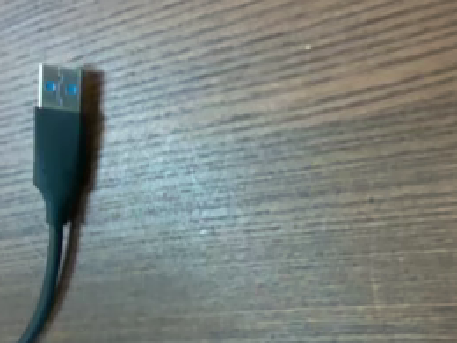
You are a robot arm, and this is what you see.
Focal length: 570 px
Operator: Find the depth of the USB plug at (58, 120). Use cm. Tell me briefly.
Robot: The camera is separated from the USB plug at (58, 120) by 17.5 cm.
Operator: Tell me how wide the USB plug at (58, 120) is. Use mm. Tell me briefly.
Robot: The USB plug at (58, 120) is roughly 15 mm across.
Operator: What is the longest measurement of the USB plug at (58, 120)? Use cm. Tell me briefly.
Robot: End to end, the USB plug at (58, 120) spans about 4.9 cm.
